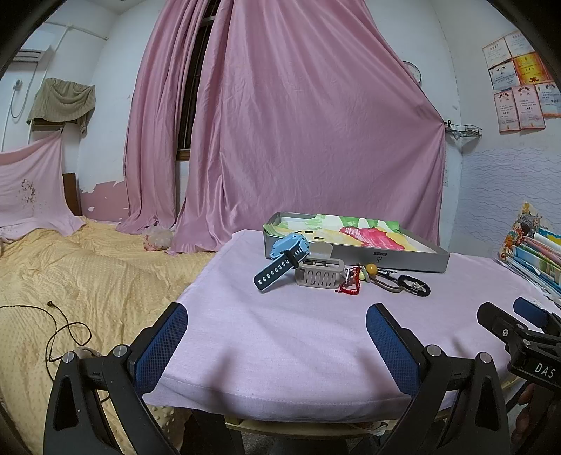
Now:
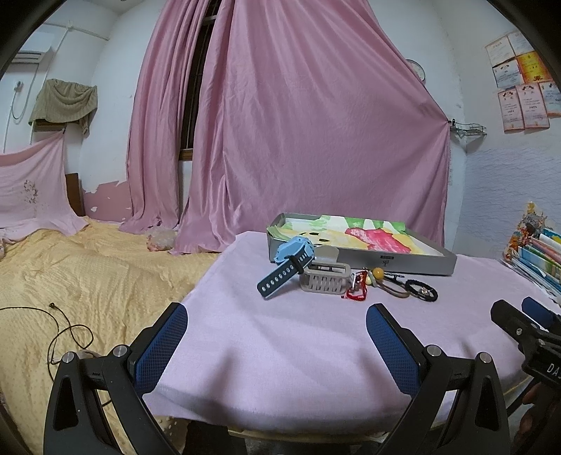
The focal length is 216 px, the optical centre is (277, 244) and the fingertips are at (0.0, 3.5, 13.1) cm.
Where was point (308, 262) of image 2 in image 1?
[303, 257]
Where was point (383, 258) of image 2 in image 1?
[376, 254]
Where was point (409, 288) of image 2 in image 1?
[402, 284]
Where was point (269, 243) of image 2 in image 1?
[265, 240]
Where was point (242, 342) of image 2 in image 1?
[240, 334]
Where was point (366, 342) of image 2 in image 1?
[362, 335]
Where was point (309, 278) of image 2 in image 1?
[303, 273]
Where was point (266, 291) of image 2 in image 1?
[262, 284]
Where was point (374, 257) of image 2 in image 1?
[367, 254]
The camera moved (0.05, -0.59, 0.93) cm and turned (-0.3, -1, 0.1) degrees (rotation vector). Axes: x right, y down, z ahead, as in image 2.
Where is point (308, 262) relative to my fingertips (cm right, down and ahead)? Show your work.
Same point in image 1: (303, 257)
Lens distortion: small
Corrected for the turn = (303, 257) rotated by (0.3, 1, -0.1) degrees = (307, 256)
Disparity in y = 256 - 262 = -6 px, too small to triangulate
Depth ≈ 26.0 cm
Right of the camera = (x - centre x) · depth / focal length = (308 - 277) · 26.0 / 216 = 3.7 cm
Down from the camera = (y - centre y) · depth / focal length = (262 - 244) · 26.0 / 216 = 2.2 cm
Offset = (right, down, depth) - fingertips = (3.7, 2.2, 26.0) - (0.0, 3.5, 13.1) = (3.7, -1.3, 12.9) cm
Between the fingers? no
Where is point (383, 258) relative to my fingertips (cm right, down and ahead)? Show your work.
Same point in image 1: (376, 254)
Lens distortion: small
Corrected for the turn = (376, 254) rotated by (0.3, 1, -0.1) degrees = (381, 253)
Disparity in y = 253 - 258 = -5 px, too small to triangulate
Depth ≈ 30.0 cm
Right of the camera ≈ 16.0 cm
Down from the camera ≈ 2.2 cm
Offset = (right, down, depth) - fingertips = (16.0, 2.2, 30.0) - (0.0, 3.5, 13.1) = (16.0, -1.3, 16.9) cm
Between the fingers? no
